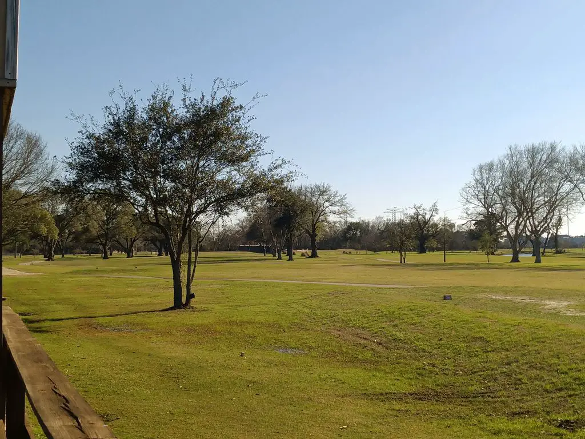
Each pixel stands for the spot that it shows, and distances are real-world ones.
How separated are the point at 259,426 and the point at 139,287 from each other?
27.7 meters

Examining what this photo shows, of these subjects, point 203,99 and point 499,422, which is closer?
point 499,422

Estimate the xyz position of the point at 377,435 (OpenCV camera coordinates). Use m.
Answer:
(1.48, 3.76, 9.41)

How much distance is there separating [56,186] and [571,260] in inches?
2673

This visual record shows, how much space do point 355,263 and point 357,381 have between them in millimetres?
60058

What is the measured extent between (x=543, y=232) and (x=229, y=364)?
67301 mm

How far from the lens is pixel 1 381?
17.9ft

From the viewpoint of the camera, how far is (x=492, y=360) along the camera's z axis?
13008mm

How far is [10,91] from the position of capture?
4586 mm

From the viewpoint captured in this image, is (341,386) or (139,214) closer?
(341,386)

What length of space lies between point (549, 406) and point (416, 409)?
2.48 m

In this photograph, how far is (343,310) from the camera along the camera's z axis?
20.7 m

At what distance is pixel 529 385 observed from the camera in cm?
1133

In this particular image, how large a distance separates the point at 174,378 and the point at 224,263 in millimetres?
61198

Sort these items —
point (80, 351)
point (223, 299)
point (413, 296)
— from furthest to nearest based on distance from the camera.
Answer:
point (223, 299) → point (413, 296) → point (80, 351)

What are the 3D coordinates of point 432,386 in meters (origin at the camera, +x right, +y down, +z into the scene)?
(3.19, 3.79, 12.31)

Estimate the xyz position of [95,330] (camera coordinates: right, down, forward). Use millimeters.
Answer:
(-7082, 3978, 19453)

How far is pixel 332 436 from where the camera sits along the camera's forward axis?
30.3 feet

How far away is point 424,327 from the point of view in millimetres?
16625

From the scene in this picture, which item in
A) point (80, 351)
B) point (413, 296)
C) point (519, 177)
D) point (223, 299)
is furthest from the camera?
point (519, 177)

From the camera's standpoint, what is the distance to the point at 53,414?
3.22 m

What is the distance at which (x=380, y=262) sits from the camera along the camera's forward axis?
244ft

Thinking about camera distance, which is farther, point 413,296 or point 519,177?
point 519,177
